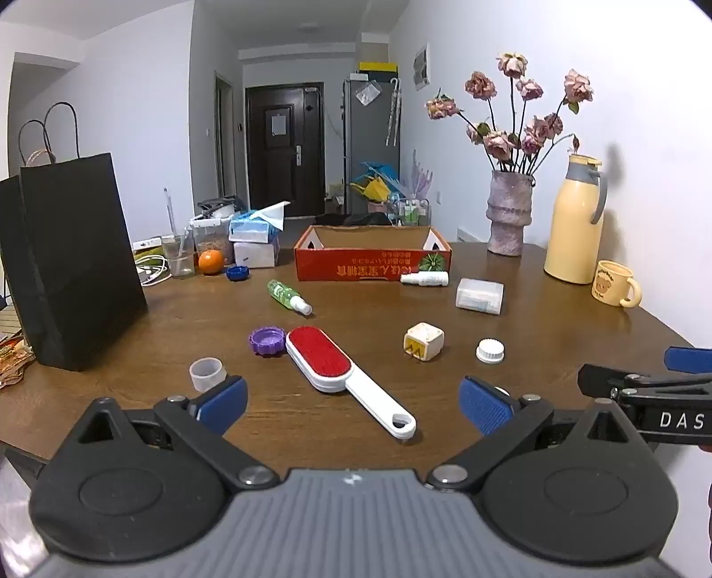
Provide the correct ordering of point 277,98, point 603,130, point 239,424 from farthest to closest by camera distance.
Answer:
1. point 277,98
2. point 603,130
3. point 239,424

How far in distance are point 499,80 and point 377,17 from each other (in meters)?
2.500

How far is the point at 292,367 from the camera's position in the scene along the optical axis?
436mm

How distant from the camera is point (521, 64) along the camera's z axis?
1.855 feet

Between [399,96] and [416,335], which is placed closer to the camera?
[416,335]

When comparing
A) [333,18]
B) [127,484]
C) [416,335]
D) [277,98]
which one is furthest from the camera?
[277,98]

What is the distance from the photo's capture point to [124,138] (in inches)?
90.88

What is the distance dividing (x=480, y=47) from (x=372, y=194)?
177.8cm

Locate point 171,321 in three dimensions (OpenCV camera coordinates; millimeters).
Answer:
(-335, 46, 546)

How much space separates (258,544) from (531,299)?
69.2cm

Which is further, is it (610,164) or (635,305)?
(610,164)

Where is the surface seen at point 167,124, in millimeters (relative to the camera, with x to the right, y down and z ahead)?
(-1675, -1552, 2357)

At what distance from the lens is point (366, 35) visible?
308.3 cm

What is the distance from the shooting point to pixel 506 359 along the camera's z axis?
438 mm

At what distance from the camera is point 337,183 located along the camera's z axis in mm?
4882

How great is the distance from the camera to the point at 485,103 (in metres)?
1.352

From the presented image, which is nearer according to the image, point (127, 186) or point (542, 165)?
point (542, 165)

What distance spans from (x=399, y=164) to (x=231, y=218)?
9.127 ft

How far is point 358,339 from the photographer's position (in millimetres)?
498

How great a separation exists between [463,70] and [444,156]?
62.5 centimetres

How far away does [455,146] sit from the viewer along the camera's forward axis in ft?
5.936

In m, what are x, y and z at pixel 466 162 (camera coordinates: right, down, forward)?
(0.627, -0.753, 1.688)

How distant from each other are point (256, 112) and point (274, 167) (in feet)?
3.092
